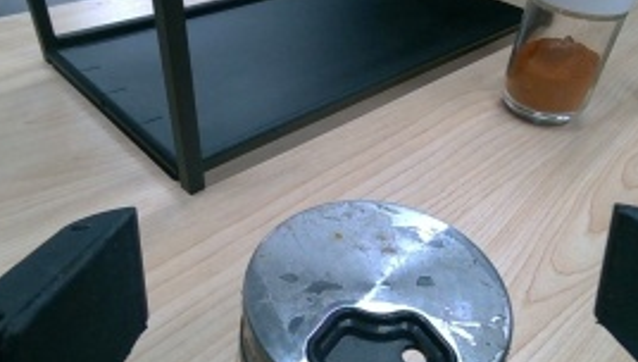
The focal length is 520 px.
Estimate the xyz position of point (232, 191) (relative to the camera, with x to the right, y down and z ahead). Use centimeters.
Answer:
(-5.9, 0.7, 35.0)

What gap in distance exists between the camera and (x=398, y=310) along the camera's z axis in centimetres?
12.1

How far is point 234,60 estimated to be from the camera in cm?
47.5

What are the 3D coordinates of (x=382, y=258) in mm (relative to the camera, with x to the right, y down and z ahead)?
(16, 20, 133)

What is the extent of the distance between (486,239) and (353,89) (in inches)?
6.87

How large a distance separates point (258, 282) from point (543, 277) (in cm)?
23.8

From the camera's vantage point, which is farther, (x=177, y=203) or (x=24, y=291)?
(x=177, y=203)

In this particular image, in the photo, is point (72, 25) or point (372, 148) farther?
point (72, 25)

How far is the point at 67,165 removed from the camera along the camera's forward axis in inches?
14.25

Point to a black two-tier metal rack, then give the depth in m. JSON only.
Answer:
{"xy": [286, 55], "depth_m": 0.487}

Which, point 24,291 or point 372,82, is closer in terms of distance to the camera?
point 24,291

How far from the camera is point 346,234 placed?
5.46 inches

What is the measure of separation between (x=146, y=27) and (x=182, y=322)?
34.5cm

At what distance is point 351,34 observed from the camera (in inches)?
21.05

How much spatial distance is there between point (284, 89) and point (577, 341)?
0.287m

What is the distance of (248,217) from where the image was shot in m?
0.331

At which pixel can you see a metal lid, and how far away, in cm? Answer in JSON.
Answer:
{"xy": [377, 329], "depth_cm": 11.7}

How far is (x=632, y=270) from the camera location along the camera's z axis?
0.092m

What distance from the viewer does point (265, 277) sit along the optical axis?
125mm
